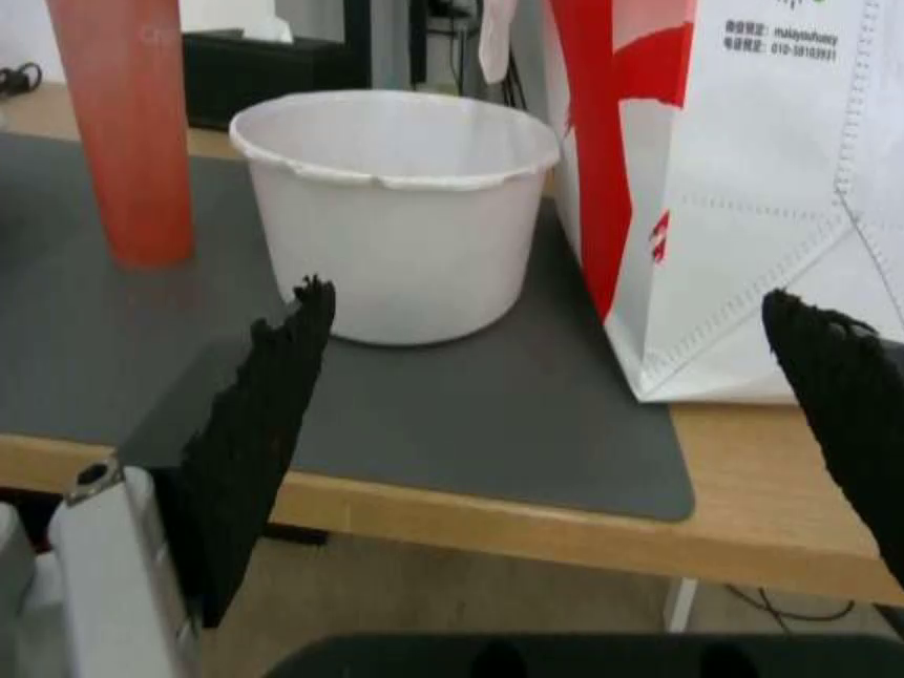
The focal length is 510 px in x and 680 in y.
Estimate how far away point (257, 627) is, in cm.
100.9
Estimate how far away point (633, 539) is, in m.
0.257
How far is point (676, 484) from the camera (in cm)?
27.1
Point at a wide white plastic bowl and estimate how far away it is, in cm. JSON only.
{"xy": [400, 196], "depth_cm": 28.8}
